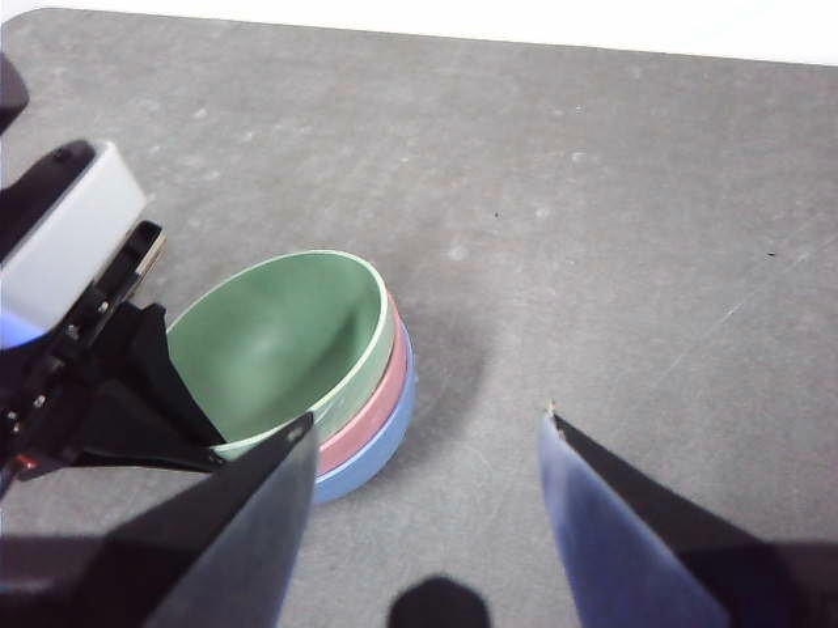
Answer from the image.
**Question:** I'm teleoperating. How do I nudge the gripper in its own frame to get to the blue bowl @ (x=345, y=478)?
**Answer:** left 4.3 centimetres, down 11.7 centimetres and forward 13.7 centimetres

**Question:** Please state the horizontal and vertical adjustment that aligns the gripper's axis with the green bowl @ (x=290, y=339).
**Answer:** left 9.1 centimetres and down 8.4 centimetres

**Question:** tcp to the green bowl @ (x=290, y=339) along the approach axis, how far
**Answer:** 23.9 centimetres

